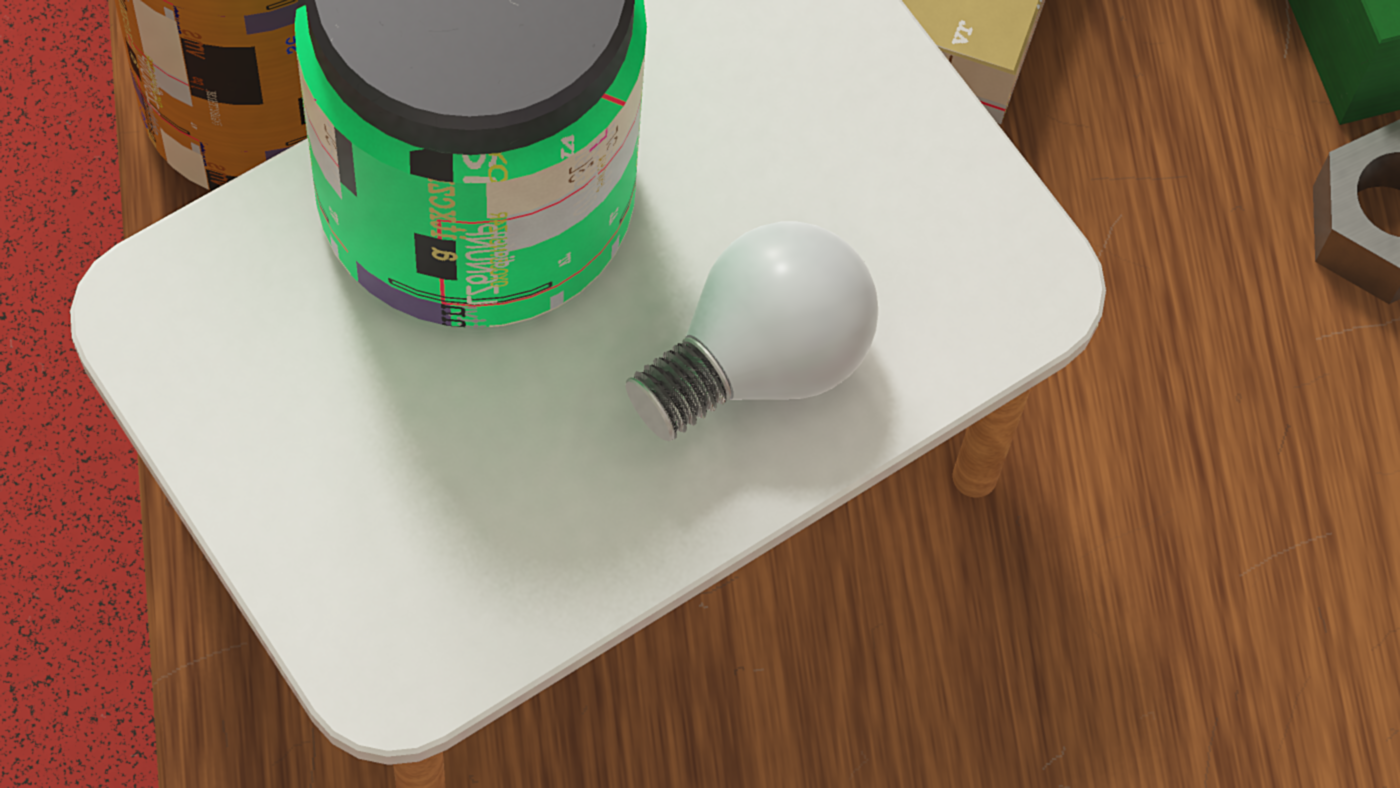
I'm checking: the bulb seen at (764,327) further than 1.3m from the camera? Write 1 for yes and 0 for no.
0
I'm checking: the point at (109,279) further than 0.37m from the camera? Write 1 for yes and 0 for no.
1
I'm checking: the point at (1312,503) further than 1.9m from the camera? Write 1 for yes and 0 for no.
0
